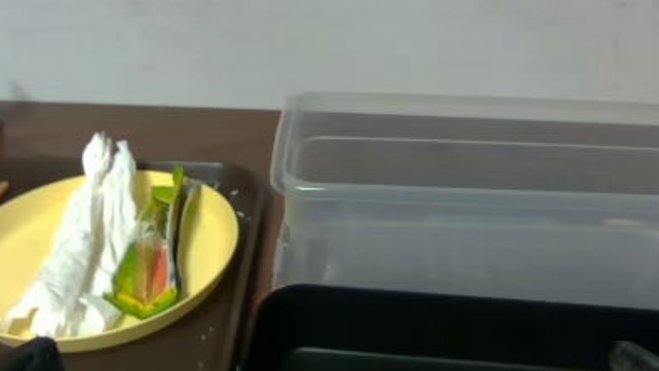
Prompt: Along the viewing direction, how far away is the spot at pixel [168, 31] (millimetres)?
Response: 580 millimetres.

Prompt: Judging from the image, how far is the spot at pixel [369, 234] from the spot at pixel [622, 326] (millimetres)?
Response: 142 millimetres.

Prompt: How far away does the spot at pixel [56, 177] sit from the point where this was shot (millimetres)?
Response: 466 millimetres.

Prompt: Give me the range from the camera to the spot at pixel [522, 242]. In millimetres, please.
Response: 295 millimetres.

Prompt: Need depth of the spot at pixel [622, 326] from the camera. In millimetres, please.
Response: 286 millimetres.

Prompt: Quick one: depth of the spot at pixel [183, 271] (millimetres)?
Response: 358 millimetres.

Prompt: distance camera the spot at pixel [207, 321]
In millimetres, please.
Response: 328 millimetres.

